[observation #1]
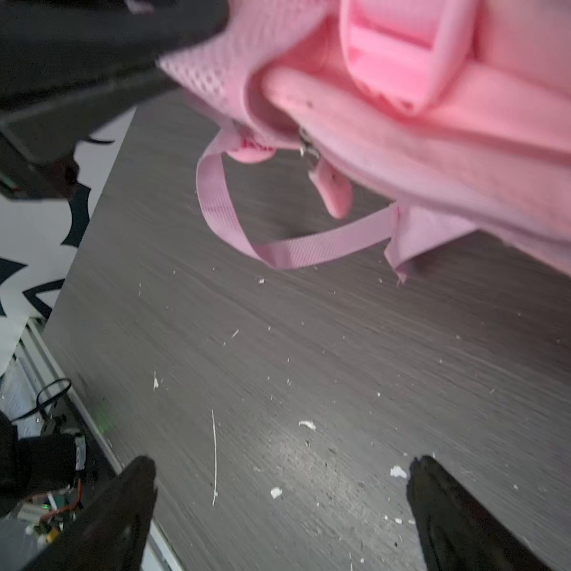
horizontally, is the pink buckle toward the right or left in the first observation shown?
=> right
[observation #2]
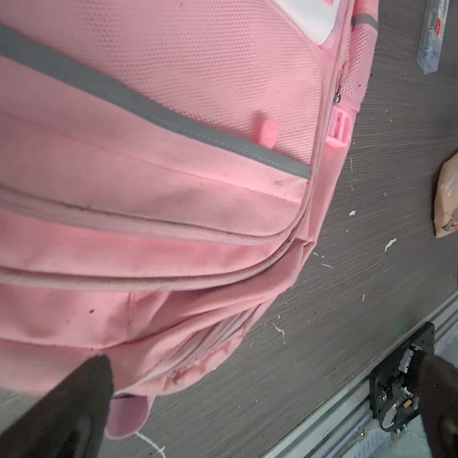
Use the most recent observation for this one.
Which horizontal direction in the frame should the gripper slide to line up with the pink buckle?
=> right
